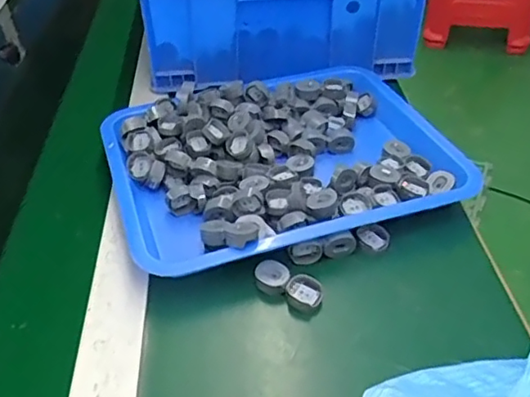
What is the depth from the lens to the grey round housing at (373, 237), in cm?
51.5
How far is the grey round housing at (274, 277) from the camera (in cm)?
48.1
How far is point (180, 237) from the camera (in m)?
0.57
